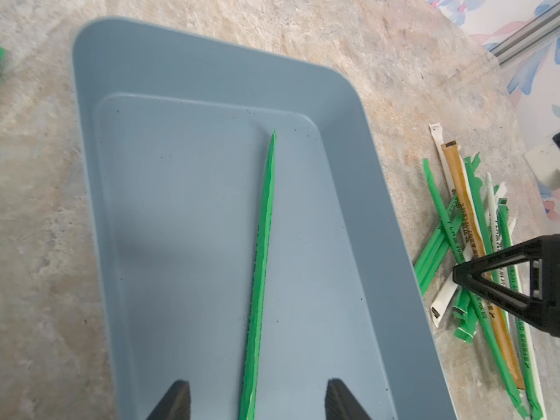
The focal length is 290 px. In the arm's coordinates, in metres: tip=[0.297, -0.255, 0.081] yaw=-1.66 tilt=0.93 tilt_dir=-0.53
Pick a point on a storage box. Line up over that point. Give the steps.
Storage box: at (212, 66)
Going straight down, the gripper lands at: (202, 370)
Error right in the picture ≈ -0.015 m, ignoring height (the point only appears right of the landing spot because of the viewpoint)
Error up in the picture ≈ 0.153 m
Picture right, in the arm's axes = (cos(yaw), sin(yaw)) = (cos(-1.66), sin(-1.66)) = (-0.089, -0.996)
Picture up, in the arm's axes = (-sin(yaw), cos(yaw)) = (0.996, -0.089)
Move = error right · picture right + error up · picture up = -0.015 · (-0.089, -0.996) + 0.153 · (0.996, -0.089) = (0.154, 0.001) m
Target = tip + move = (0.297, -0.255) + (0.154, 0.001) = (0.451, -0.254) m
Distance to move = √(0.154² + 0.001²) = 0.154 m
Lined up before moving (within 0.02 m)? 0.154 ≥ 0.02, so no
